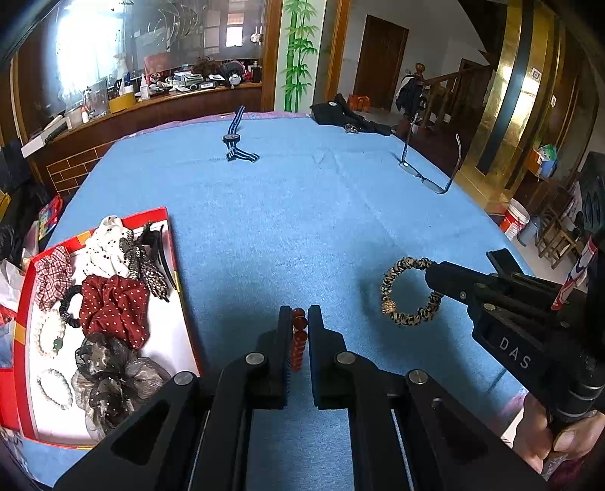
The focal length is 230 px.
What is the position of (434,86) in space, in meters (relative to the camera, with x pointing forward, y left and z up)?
(2.040, -1.728, 2.151)

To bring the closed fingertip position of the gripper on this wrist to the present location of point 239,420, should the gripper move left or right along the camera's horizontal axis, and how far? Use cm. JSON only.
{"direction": "left", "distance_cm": 1.7}

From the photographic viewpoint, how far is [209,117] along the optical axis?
590 mm

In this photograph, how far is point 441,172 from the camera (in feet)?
1.665

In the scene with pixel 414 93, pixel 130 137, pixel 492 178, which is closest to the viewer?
pixel 130 137

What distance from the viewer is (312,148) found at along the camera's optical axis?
0.486m

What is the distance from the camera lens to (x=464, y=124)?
213.9 cm

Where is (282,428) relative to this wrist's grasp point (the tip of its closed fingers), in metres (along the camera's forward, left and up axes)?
(0.019, 0.014, -0.109)

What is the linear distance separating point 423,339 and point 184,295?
0.855ft

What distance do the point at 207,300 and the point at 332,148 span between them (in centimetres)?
43.8

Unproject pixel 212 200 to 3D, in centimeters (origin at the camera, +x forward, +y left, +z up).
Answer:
(32.8, 13.4, 7.9)

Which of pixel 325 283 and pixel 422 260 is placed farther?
pixel 325 283

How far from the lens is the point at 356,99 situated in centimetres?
354.7

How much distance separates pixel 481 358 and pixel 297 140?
558 mm

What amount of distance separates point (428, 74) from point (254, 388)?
192.15 inches

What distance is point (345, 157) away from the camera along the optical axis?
47.2 centimetres

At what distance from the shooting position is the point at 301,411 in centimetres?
16.2

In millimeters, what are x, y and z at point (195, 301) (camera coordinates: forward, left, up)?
(218, 108, -50)

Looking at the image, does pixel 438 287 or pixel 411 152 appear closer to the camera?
pixel 438 287

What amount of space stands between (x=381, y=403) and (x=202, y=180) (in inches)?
15.87

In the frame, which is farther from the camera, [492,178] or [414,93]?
[414,93]

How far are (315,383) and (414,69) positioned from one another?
5.437 meters

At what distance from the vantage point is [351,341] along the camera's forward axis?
0.209m

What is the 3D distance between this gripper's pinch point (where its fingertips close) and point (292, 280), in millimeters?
120

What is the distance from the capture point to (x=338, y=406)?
2.67 inches

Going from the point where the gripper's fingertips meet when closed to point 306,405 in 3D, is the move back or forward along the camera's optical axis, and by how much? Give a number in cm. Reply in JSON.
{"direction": "forward", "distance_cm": 3.5}

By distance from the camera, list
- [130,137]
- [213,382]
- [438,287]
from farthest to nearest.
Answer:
1. [130,137]
2. [438,287]
3. [213,382]
